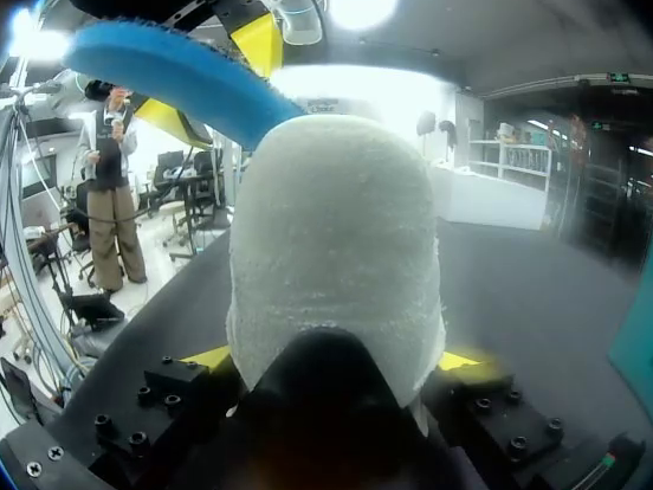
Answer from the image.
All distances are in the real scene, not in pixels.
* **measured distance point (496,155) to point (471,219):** 4483 mm
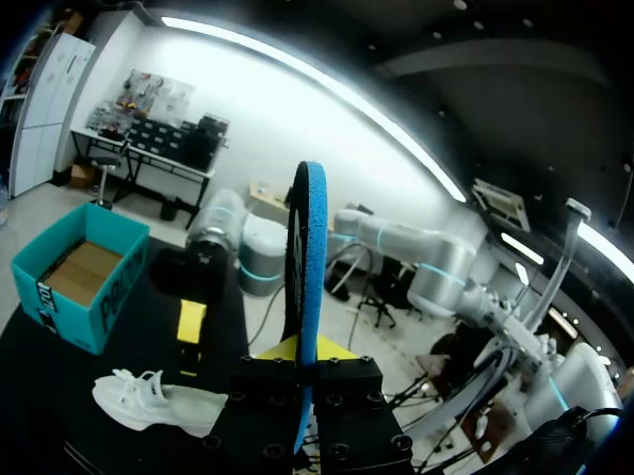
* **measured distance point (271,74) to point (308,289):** 3336 mm
